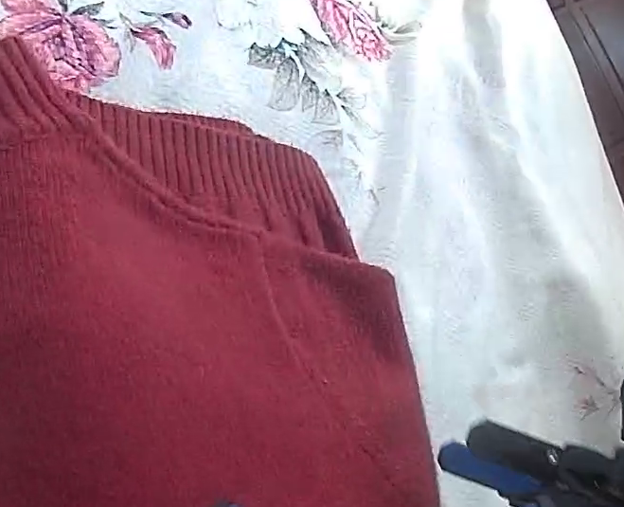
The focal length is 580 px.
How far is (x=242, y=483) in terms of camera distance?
191mm

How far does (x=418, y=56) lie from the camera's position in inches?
23.09

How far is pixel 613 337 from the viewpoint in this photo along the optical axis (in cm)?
56.7

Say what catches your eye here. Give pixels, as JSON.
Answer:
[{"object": "dark red knitted sweater", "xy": [183, 410]}]

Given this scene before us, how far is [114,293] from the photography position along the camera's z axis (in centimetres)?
18.9

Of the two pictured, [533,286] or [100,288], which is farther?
[533,286]

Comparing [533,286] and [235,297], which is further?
[533,286]

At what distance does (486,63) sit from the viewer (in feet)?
2.23

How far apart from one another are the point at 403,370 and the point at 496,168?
36.4 cm

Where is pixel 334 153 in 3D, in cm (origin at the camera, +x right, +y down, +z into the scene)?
(1.5, -6.9, 39.8)

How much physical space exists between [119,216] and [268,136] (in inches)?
6.49

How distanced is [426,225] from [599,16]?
87.1cm

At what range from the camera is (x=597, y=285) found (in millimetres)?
585

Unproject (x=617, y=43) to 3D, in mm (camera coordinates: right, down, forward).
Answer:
(573, -442, 984)

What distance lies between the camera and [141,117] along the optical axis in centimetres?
27.4

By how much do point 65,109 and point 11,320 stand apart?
93 millimetres

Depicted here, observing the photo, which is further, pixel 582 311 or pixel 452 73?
pixel 452 73

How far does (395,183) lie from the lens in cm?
44.0
